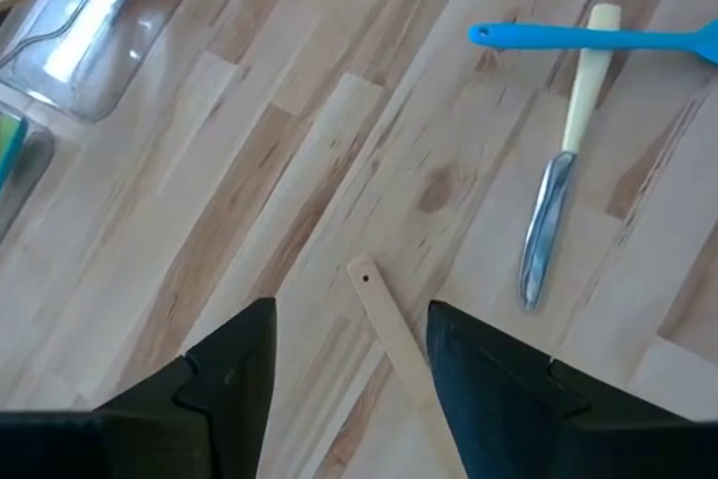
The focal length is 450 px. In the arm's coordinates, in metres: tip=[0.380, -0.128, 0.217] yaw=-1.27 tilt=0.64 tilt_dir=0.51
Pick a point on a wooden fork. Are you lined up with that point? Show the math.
Wooden fork: pixel (404, 348)
Where the gripper would land if lowered vertically: (368, 356)
Gap right in the picture ≈ 0.025 m
Gap up in the picture ≈ 0.005 m
Picture right, in the arm's axes = (cos(yaw), sin(yaw)) = (cos(-1.27), sin(-1.27)) = (0.296, -0.955)
Picture up, in the arm's axes = (-sin(yaw), cos(yaw)) = (0.955, 0.296)
Move = gap right × picture right + gap up × picture up = 0.025 × (0.296, -0.955) + 0.005 × (0.955, 0.296) = (0.012, -0.022) m
Target = tip + move = (0.380, -0.128) + (0.012, -0.022) = (0.392, -0.150) m
Distance to move = √(0.012² + (-0.022)²) = 0.025 m
Lined up (within 0.02 m)? 0.025 ≥ 0.02, so no
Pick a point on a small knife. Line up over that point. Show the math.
Small knife: pixel (548, 219)
Where the gripper would land if lowered vertically: (368, 356)
Gap right in the picture ≈ 0.122 m
Gap up in the picture ≈ 0.086 m
Picture right, in the arm's axes = (cos(yaw), sin(yaw)) = (cos(-1.27), sin(-1.27)) = (0.296, -0.955)
Picture up, in the arm's axes = (-sin(yaw), cos(yaw)) = (0.955, 0.296)
Move = gap right × picture right + gap up × picture up = 0.122 × (0.296, -0.955) + 0.086 × (0.955, 0.296) = (0.118, -0.091) m
Target = tip + move = (0.380, -0.128) + (0.118, -0.091) = (0.498, -0.219) m
Distance to move = √(0.118² + (-0.091)²) = 0.149 m
Lined up before moving (within 0.02 m)? 0.149 ≥ 0.02, so no
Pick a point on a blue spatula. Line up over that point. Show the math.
Blue spatula: pixel (616, 39)
Where the gripper would land if lowered vertically: (368, 356)
Gap right in the picture ≈ 0.170 m
Gap up in the picture ≈ 0.197 m
Picture right, in the arm's axes = (cos(yaw), sin(yaw)) = (cos(-1.27), sin(-1.27)) = (0.296, -0.955)
Picture up, in the arm's axes = (-sin(yaw), cos(yaw)) = (0.955, 0.296)
Move = gap right × picture right + gap up × picture up = 0.170 × (0.296, -0.955) + 0.197 × (0.955, 0.296) = (0.238, -0.104) m
Target = tip + move = (0.380, -0.128) + (0.238, -0.104) = (0.618, -0.232) m
Distance to move = √(0.238² + (-0.104)²) = 0.260 m
Lined up before moving (within 0.02 m)? 0.260 ≥ 0.02, so no
